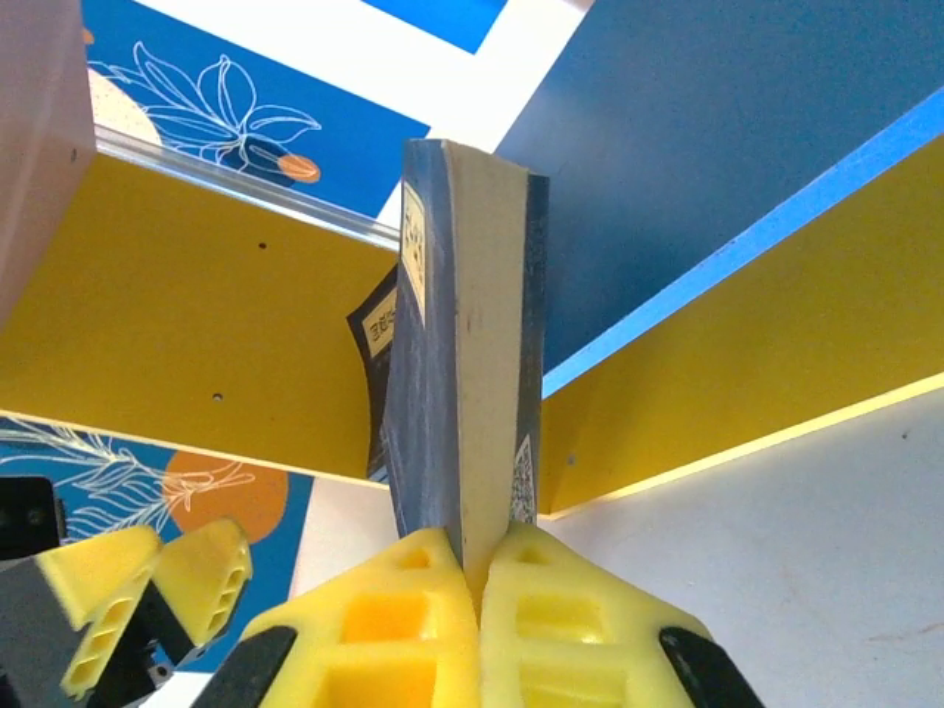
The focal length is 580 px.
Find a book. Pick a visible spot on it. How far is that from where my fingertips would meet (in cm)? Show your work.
Where the fingertips would meet: at (477, 561), depth ~ 9.4 cm
Book: at (463, 387), depth ~ 7.8 cm
Ahead = object depth - fingertip depth = 7.8 - 9.4 = -1.6 cm
Right of the fingertips ~ -0.2 cm
Down from the fingertips ~ -2.9 cm
Total distance = sqrt(ahead**2 + right**2 + down**2) = sqrt((-1.6)**2 + (-0.2)**2 + (-2.9)**2) = 3.3 cm
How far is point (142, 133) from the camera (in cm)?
79.3
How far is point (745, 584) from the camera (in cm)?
29.3
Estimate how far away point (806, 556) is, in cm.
26.7
